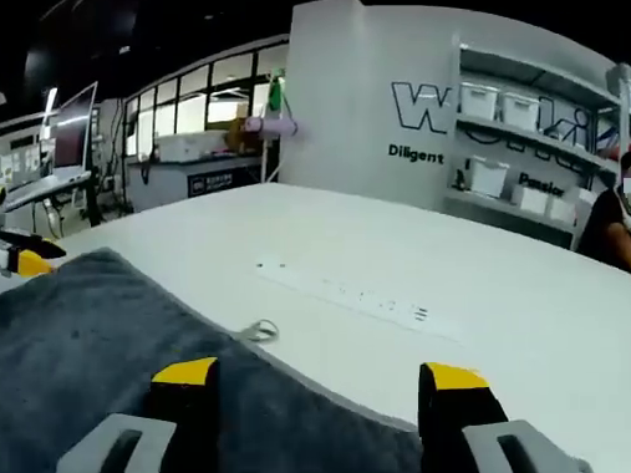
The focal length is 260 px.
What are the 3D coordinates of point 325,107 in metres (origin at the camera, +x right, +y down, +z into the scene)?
(0.101, -1.298, 2.433)

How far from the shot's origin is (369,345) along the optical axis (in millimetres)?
234

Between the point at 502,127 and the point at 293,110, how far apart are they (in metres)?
1.999

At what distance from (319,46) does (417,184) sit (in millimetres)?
1752

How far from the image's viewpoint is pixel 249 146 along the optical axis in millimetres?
2615

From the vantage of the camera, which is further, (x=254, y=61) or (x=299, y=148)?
(x=254, y=61)

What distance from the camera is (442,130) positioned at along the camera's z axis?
81.87 inches

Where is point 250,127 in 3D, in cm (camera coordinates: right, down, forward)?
(-52.7, -89.7, 199.1)

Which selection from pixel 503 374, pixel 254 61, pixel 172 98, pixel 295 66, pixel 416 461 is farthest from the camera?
pixel 172 98

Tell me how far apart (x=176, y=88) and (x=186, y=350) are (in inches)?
225.02

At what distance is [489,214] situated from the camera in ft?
6.572

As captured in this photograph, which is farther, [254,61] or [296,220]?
[254,61]

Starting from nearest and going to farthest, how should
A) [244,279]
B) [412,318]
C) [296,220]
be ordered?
[412,318], [244,279], [296,220]

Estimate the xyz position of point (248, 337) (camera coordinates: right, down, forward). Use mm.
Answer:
(-64, 96, 232)

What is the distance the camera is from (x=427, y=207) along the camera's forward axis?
7.671 ft

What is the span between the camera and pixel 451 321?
0.267m

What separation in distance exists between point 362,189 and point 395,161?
0.433 metres

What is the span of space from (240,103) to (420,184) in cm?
298.4

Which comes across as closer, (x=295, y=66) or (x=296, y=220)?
(x=296, y=220)

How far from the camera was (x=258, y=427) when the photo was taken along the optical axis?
0.452ft

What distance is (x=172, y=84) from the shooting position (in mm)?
4204

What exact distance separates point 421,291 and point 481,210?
2191mm

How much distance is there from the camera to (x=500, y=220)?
196.2 centimetres
